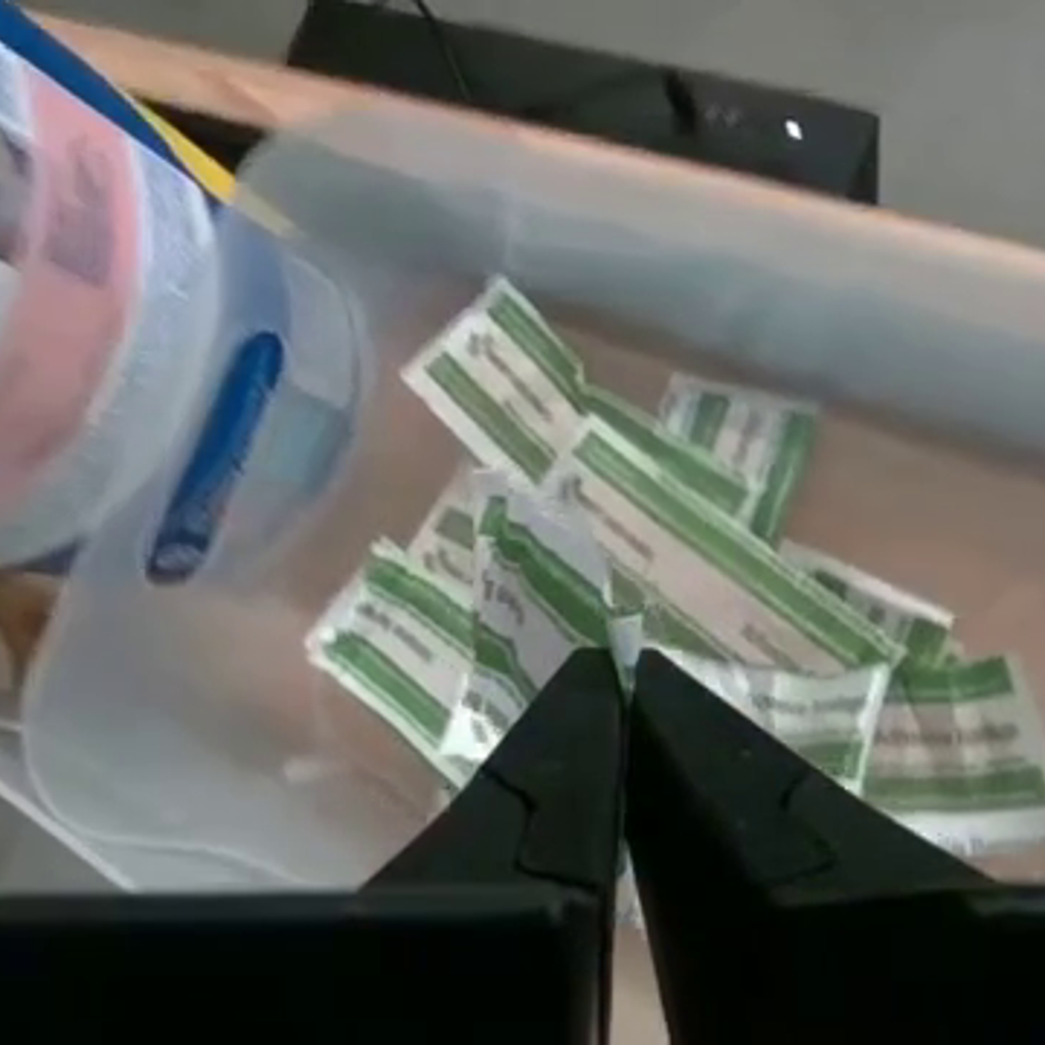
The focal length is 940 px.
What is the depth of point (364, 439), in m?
0.232
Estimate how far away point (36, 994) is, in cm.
3.6
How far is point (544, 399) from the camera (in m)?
0.216
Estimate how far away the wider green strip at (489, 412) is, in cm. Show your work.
True size ≈ 3.6 cm
Edge pixels: (436, 359), (545, 468)
Apparent size = √((545 - 436)² + (468 - 359)²) = 154 px
Distance from the camera = focal length · true size / apparent size = 940 · 3.6 / 154 = 22.0 cm
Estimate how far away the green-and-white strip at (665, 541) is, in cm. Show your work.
True size ≈ 7.2 cm
Edge pixels: (561, 464), (841, 672)
Apparent size = √((841 - 561)² + (672 - 464)²) = 349 px
Distance from the camera = focal length · true size / apparent size = 940 · 7.2 / 349 = 19.4 cm
